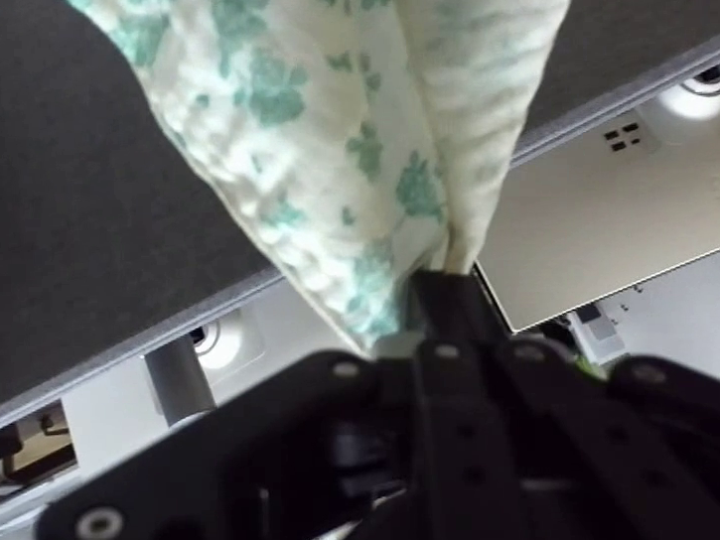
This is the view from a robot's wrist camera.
Report the depth value at the point at (x=312, y=535). Answer: About 0.117 m.
Report the depth value at the point at (x=580, y=494). Answer: About 0.098 m.
Report the depth value at the point at (x=30, y=160). Answer: About 0.607 m.
Report the depth value at the point at (x=631, y=452). Answer: About 0.097 m.
Report the depth value at the point at (x=568, y=127). Answer: About 0.492 m.
Report the depth value at the point at (x=594, y=47). Answer: About 0.499 m.
The point at (x=519, y=225) is how far from the camera? Answer: About 0.751 m.
How long would a straight line from the point at (x=568, y=127) to the point at (x=312, y=535) be? Answer: About 0.426 m.
